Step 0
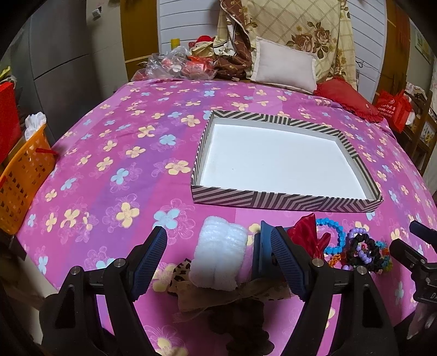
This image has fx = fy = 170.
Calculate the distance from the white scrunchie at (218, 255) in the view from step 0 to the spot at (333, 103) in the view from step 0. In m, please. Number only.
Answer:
0.79
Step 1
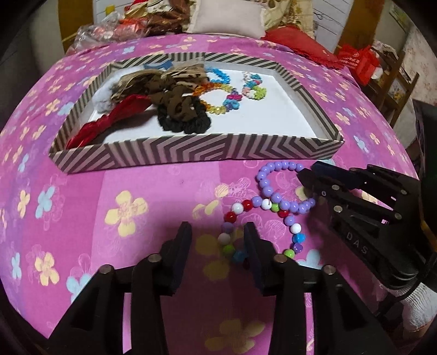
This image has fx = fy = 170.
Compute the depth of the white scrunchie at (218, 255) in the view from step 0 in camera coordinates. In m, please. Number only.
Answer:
0.14
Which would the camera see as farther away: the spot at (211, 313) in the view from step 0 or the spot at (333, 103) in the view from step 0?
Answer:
spot at (333, 103) in the view from step 0
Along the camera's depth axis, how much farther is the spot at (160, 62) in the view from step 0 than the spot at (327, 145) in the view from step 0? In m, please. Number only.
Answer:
0.38
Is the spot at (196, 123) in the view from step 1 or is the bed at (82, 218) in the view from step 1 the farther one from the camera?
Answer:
spot at (196, 123) in the view from step 1
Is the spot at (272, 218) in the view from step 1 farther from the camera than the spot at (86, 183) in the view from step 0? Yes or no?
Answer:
No.
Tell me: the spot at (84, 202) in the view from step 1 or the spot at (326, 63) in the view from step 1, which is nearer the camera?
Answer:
spot at (84, 202) in the view from step 1
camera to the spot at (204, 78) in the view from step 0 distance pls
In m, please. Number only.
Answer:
0.74
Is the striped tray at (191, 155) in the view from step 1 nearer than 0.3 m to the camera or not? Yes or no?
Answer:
Yes.
